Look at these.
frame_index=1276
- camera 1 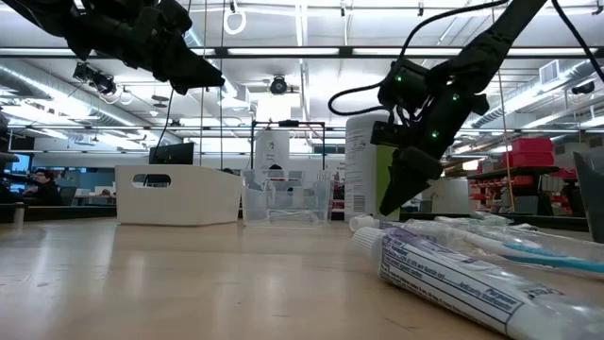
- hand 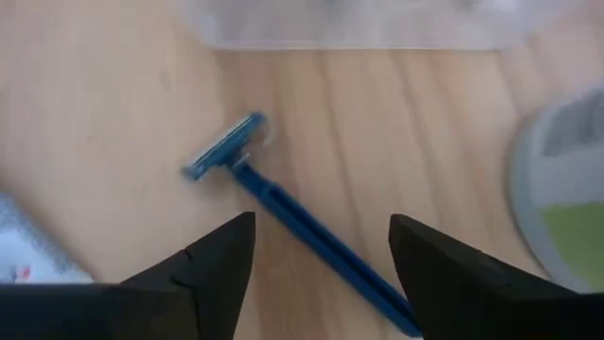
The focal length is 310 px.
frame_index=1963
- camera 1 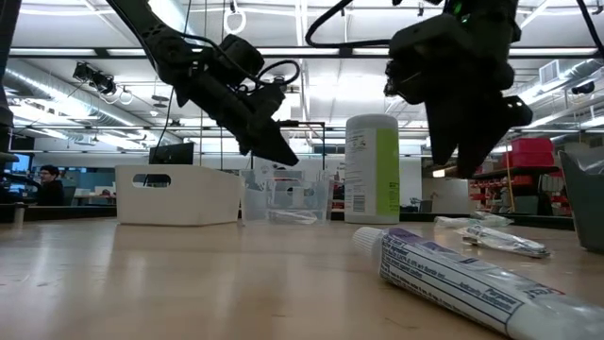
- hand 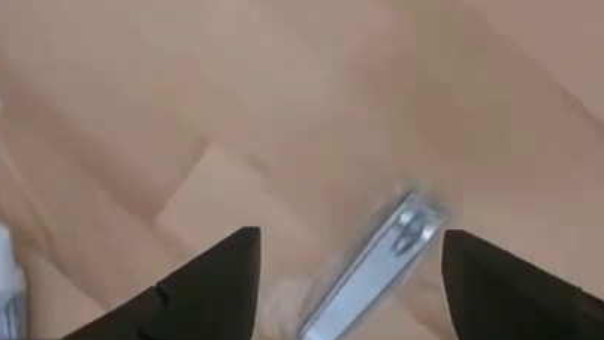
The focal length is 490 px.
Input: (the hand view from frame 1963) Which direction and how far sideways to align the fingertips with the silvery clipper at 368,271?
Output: 0.8 centimeters right
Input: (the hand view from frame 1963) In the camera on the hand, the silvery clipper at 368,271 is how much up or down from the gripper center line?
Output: 4.2 centimeters down
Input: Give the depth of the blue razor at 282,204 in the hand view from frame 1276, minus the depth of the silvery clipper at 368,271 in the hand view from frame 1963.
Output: -4.4 centimeters
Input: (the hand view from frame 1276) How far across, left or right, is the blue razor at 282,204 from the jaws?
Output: 1.8 centimeters left
